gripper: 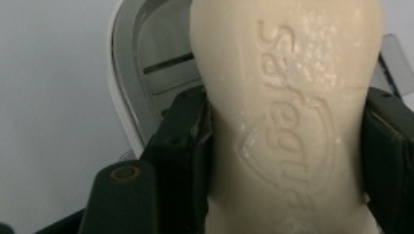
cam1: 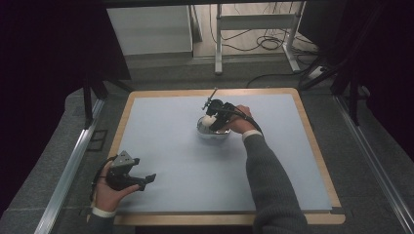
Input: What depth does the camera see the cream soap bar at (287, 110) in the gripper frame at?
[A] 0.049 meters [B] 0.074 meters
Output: B
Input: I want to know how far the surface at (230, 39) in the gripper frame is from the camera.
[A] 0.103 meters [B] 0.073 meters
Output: B
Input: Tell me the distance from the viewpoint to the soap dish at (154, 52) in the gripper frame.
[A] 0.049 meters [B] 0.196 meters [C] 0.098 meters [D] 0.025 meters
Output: C
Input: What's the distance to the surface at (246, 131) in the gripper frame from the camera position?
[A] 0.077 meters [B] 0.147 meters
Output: A
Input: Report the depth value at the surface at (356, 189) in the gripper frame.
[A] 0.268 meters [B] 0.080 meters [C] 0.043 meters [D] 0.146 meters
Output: B
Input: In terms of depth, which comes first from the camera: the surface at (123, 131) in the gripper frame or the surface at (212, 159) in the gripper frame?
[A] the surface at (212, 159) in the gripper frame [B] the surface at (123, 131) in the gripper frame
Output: A
